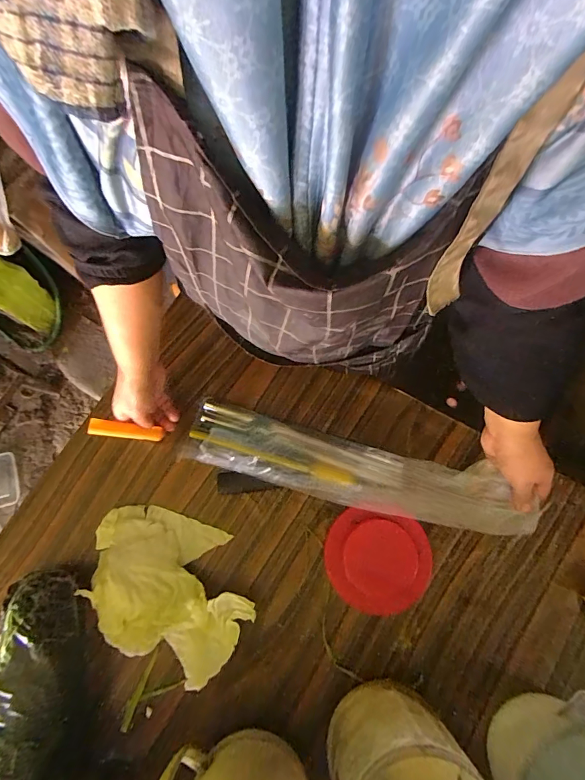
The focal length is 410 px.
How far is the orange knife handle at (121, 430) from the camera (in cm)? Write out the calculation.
Endpoints: (87, 426), (164, 435)
Actual span ≈ 10.5 cm
Apparent span = sqrt((164 - 87)^2 + (435 - 426)^2) = 78 px
Distance from the camera = focal length * actual span / apparent span = 410 * 10.5 / 78 = 55.2 cm
